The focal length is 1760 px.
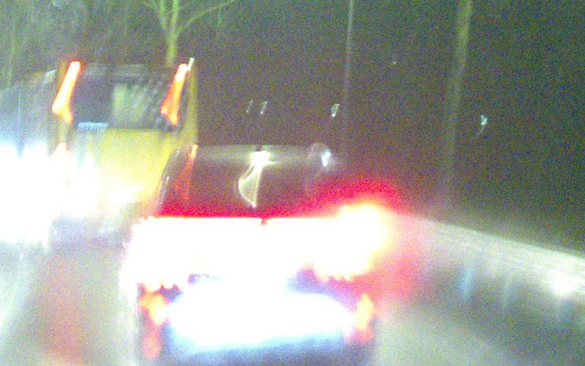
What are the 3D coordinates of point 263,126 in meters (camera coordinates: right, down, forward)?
(-0.19, -0.37, 11.51)

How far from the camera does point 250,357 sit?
453 inches

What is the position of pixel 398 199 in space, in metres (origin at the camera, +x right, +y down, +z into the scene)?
(0.69, 0.11, 11.50)

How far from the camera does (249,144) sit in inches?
448

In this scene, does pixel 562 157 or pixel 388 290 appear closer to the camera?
pixel 388 290

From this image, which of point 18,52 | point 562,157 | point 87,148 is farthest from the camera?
point 18,52

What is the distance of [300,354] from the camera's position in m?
11.5

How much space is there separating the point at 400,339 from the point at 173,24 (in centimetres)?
3561

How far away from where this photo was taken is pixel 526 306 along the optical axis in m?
16.7

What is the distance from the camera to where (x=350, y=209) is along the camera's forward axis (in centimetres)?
1150

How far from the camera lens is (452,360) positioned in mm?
13607

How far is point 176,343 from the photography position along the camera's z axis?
1138cm

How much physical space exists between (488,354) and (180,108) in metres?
17.4

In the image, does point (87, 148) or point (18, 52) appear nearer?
point (87, 148)

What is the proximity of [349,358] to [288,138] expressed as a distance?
1.50 meters

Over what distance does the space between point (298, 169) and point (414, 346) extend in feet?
4.53

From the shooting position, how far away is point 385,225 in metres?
11.5

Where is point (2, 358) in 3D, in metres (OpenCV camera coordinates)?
(-2.27, 1.36, 13.82)

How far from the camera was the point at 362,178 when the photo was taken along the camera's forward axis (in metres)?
11.5

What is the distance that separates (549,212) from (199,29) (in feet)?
40.0

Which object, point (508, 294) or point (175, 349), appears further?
point (508, 294)

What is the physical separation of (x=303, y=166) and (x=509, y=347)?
3.03 meters

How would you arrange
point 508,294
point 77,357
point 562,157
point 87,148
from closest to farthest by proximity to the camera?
point 77,357
point 508,294
point 87,148
point 562,157
